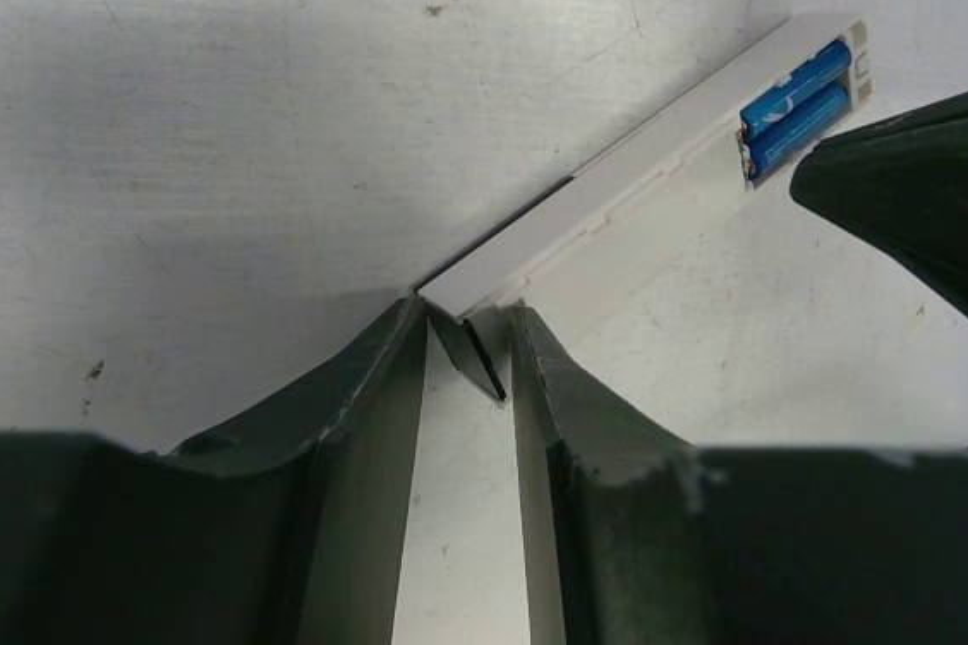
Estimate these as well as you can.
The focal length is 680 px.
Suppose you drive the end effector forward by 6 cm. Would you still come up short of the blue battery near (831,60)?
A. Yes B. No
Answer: A
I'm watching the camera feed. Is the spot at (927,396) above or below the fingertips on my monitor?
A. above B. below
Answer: B
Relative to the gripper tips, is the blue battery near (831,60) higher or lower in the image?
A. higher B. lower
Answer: A
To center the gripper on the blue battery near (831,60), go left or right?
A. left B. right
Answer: B
